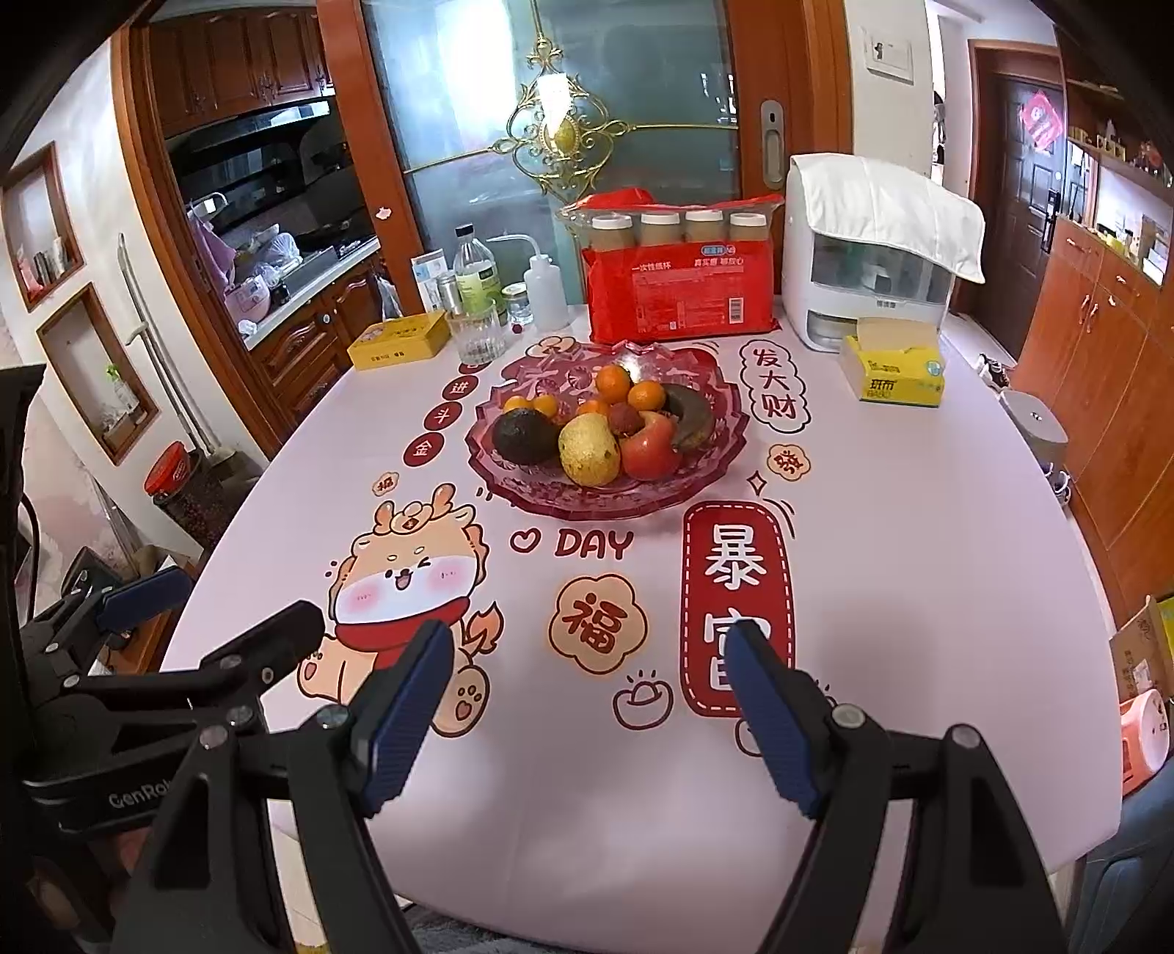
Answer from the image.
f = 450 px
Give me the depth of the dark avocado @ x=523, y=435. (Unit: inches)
16.4
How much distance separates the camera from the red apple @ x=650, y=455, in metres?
0.413
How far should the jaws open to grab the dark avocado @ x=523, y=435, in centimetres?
6.4
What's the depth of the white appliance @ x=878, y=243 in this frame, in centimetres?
40.3
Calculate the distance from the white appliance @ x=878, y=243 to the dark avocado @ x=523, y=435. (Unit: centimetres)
50.0
